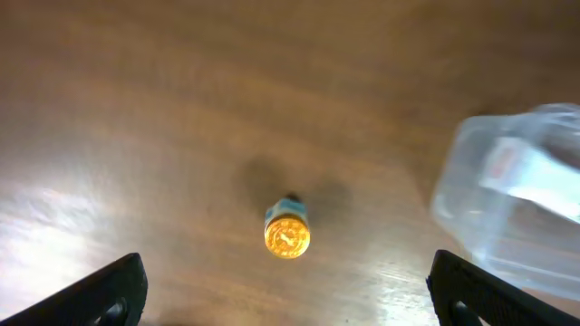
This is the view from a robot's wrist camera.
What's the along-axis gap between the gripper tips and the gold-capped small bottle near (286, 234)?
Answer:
129 mm
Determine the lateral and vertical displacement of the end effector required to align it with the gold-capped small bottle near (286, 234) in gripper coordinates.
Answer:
3 mm to the left, then 92 mm down
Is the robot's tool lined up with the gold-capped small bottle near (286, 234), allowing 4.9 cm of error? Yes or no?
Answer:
no
